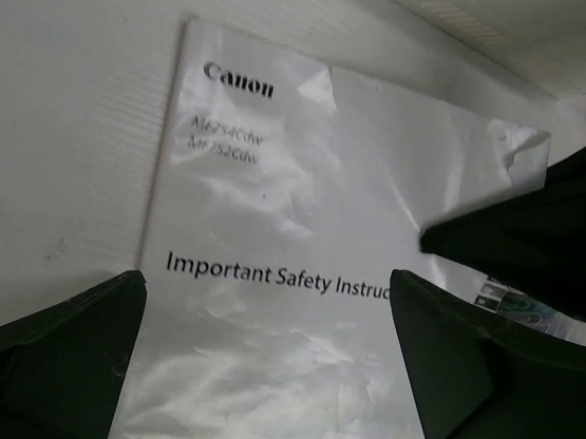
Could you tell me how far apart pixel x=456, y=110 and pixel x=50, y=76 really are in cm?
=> 19.8
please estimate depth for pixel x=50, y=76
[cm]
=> 14.1
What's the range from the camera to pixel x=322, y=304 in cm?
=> 20.7
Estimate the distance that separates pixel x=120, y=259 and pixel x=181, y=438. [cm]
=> 8.3
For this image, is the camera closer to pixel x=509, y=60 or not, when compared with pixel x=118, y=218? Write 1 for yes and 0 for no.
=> 0
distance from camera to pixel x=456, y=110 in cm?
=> 23.4
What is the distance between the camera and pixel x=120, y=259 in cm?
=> 15.6
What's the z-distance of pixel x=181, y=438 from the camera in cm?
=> 17.3
